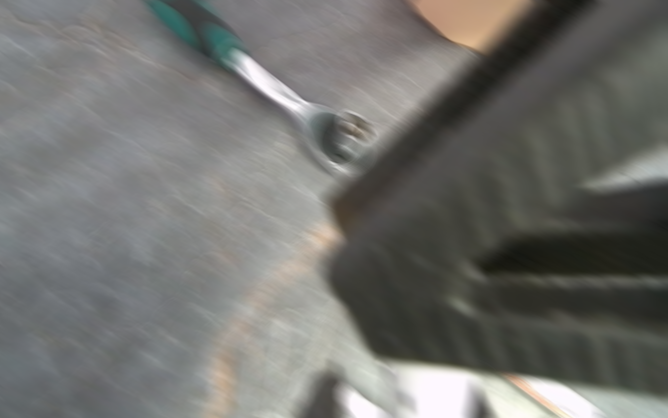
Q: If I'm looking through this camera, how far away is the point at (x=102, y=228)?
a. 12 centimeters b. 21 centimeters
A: b.
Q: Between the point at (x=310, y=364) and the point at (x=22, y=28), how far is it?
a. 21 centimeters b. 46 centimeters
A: a.
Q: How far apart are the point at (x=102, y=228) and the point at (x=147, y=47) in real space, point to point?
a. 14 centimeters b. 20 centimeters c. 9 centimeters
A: c.
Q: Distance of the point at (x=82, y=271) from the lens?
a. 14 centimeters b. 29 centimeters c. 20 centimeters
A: c.
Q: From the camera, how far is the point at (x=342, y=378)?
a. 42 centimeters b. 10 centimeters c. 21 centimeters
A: c.
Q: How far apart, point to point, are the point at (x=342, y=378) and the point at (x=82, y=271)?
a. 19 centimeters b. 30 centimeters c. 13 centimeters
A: c.
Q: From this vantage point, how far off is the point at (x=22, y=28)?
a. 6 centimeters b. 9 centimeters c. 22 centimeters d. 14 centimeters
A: c.
